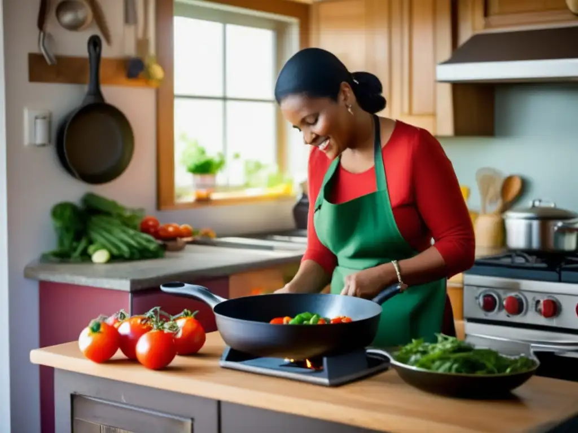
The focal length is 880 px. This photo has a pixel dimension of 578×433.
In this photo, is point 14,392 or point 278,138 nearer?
point 14,392

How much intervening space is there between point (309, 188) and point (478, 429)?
115 cm

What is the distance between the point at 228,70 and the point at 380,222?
7.70 feet

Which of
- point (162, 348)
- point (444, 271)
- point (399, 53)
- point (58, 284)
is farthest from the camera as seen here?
point (399, 53)

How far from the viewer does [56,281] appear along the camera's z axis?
318 centimetres

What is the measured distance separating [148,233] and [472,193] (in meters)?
1.68

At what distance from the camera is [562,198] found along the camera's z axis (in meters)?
4.17

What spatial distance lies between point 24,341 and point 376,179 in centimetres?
167

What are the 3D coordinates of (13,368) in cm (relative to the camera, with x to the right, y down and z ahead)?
(-101, 56, 325)

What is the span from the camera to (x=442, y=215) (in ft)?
7.18

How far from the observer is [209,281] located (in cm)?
328

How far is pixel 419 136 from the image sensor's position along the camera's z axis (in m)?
2.22

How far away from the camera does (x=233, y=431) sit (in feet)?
5.71

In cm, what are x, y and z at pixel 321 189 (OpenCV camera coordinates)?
(9, -7, 238)

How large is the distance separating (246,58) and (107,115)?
1164mm

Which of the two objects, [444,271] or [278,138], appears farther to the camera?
[278,138]

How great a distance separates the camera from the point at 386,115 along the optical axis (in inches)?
167

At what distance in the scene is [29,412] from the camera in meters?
3.31

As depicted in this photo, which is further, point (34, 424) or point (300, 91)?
point (34, 424)

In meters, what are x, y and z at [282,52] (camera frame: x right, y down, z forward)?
(-0.03, -0.88, 4.75)

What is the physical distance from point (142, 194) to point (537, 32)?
5.95 feet

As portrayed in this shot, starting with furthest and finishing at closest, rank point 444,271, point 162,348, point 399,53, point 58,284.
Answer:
point 399,53, point 58,284, point 444,271, point 162,348

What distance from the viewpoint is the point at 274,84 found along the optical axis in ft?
15.6
